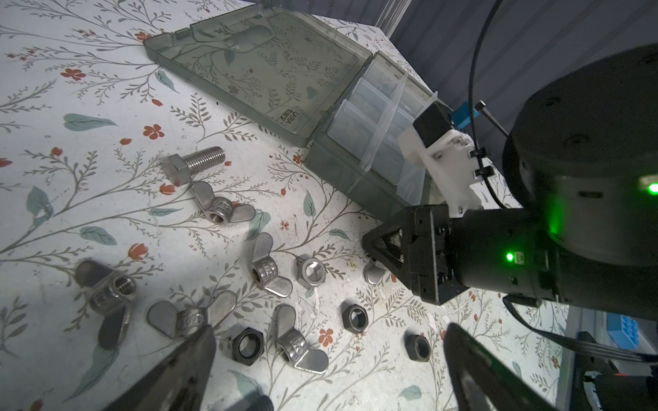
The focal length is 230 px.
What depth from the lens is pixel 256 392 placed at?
16.3cm

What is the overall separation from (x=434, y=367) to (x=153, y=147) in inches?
13.24

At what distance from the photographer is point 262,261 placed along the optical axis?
7.52 inches

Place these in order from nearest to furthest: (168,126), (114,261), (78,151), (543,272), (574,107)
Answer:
(574,107)
(543,272)
(114,261)
(78,151)
(168,126)

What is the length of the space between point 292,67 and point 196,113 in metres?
0.181

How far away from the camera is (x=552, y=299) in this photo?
0.458 ft

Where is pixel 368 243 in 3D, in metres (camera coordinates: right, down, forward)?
(0.042, 0.038, 0.248)

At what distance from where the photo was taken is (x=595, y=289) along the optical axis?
0.121 meters

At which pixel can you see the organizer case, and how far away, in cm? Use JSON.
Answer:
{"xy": [342, 174], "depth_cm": 26.0}

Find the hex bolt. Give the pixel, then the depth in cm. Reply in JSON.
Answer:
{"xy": [193, 165], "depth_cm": 20.3}

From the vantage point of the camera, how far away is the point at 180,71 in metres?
0.254

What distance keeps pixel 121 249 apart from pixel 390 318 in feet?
0.778

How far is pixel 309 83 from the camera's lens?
1.198 ft

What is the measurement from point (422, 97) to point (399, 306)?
0.368 metres

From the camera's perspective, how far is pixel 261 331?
7.18 inches

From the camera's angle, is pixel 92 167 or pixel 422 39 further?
pixel 422 39

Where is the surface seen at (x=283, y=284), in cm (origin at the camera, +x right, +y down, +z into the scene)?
(-4.0, 6.5, 20.1)

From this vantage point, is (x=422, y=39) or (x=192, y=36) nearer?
(x=192, y=36)

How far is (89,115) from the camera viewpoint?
0.199 meters
